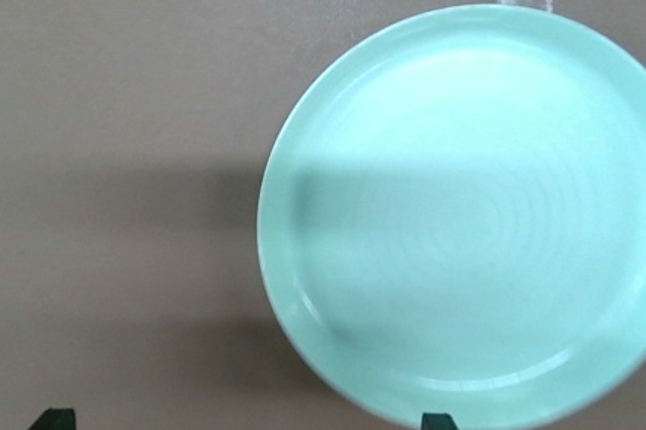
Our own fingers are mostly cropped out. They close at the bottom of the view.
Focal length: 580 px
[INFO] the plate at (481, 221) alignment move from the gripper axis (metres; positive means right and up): 0.100, 0.045
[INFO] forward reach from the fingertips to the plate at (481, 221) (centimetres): 11.0
